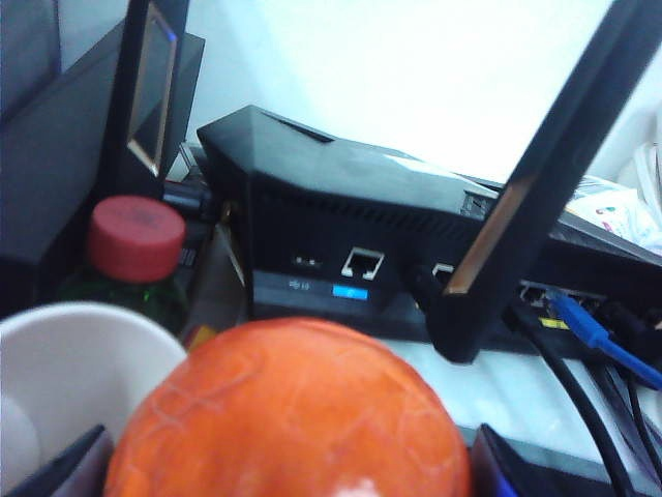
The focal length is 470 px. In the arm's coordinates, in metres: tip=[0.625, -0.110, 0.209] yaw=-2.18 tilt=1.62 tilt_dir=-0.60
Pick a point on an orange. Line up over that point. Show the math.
Orange: pixel (290, 414)
Spot straight below the gripper: (293, 430)
Error right in the picture ≈ -0.001 m
Error up in the picture ≈ -0.012 m (measured parallel to the ground, though from here the point appears above the landing spot)
Picture right, in the arm's axes = (cos(yaw), sin(yaw)) = (cos(-2.18), sin(-2.18)) = (-0.572, -0.820)
Picture up, in the arm's axes = (-sin(yaw), cos(yaw)) = (0.820, -0.572)
Move = error right × picture right + error up × picture up = -0.001 × (-0.572, -0.820) + (-0.012) × (0.820, -0.572) = (-0.009, 0.008) m
Target = tip + move = (0.625, -0.110) + (-0.009, 0.008) = (0.616, -0.102) m
Distance to move = √((-0.009)² + 0.008²) = 0.012 m
Lined up to begin with (within 0.02 m)? 0.012 < 0.02, so yes
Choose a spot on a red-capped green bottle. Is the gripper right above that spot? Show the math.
Red-capped green bottle: pixel (134, 243)
Spot straight below the gripper: (293, 430)
Error right in the picture ≈ -0.055 m
Error up in the picture ≈ 0.062 m
Picture right, in the arm's axes = (cos(yaw), sin(yaw)) = (cos(-2.18), sin(-2.18)) = (-0.572, -0.820)
Picture up, in the arm's axes = (-sin(yaw), cos(yaw)) = (0.820, -0.572)
Move = error right × picture right + error up × picture up = -0.055 × (-0.572, -0.820) + 0.062 × (0.820, -0.572) = (0.082, 0.010) m
Target = tip + move = (0.625, -0.110) + (0.082, 0.010) = (0.707, -0.100) m
Distance to move = √(0.082² + 0.010²) = 0.083 m
Lined up (within 0.02 m)? 0.083 ≥ 0.02, so no
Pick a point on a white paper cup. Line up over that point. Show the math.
White paper cup: pixel (62, 363)
Spot straight below the gripper: (293, 430)
Error right in the picture ≈ -0.059 m
Error up in the picture ≈ 0.025 m
Picture right, in the arm's axes = (cos(yaw), sin(yaw)) = (cos(-2.18), sin(-2.18)) = (-0.572, -0.820)
Picture up, in the arm's axes = (-sin(yaw), cos(yaw)) = (0.820, -0.572)
Move = error right × picture right + error up × picture up = -0.059 × (-0.572, -0.820) + 0.025 × (0.820, -0.572) = (0.054, 0.034) m
Target = tip + move = (0.625, -0.110) + (0.054, 0.034) = (0.679, -0.076) m
Distance to move = √(0.054² + 0.034²) = 0.064 m
Lined up to begin with (within 0.02 m)? 0.064 ≥ 0.02, so no
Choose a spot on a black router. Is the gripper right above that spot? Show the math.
Black router: pixel (352, 227)
Spot straight below the gripper: (293, 430)
Error right in the picture ≈ 0.014 m
Error up in the picture ≈ 0.099 m
Picture right, in the arm's axes = (cos(yaw), sin(yaw)) = (cos(-2.18), sin(-2.18)) = (-0.572, -0.820)
Picture up, in the arm's axes = (-sin(yaw), cos(yaw)) = (0.820, -0.572)
Move = error right × picture right + error up × picture up = 0.014 × (-0.572, -0.820) + 0.099 × (0.820, -0.572) = (0.073, -0.068) m
Target = tip + move = (0.625, -0.110) + (0.073, -0.068) = (0.698, -0.178) m
Distance to move = √(0.073² + (-0.068)²) = 0.100 m
Lined up (within 0.02 m)? 0.100 ≥ 0.02, so no
